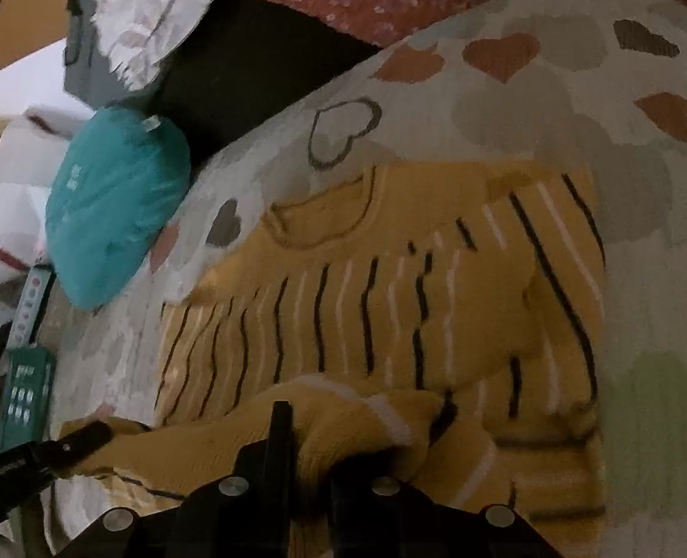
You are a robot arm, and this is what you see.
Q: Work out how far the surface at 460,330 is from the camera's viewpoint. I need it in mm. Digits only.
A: 212
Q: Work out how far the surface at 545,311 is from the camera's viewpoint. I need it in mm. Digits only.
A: 189
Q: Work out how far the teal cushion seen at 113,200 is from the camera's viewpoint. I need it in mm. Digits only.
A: 520
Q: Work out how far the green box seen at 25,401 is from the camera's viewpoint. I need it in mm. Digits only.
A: 524
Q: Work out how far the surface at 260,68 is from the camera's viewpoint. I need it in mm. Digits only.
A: 503
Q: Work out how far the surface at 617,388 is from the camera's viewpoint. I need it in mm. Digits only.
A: 167
